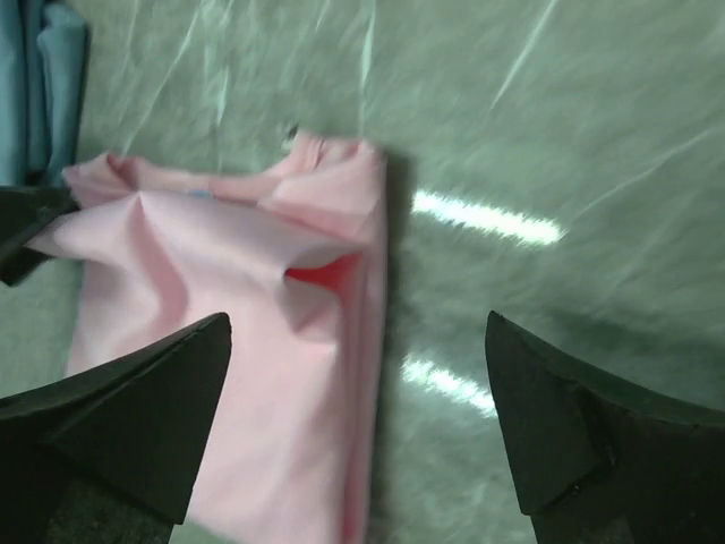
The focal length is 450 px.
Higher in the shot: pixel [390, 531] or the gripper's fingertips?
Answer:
The gripper's fingertips
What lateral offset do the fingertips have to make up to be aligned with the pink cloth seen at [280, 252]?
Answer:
Left: 0.030 m
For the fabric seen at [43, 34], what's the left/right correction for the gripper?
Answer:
Left: 0.244 m
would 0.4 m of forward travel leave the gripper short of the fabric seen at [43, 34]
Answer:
No
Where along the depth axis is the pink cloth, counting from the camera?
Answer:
0.174 m
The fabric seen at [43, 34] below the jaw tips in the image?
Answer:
No
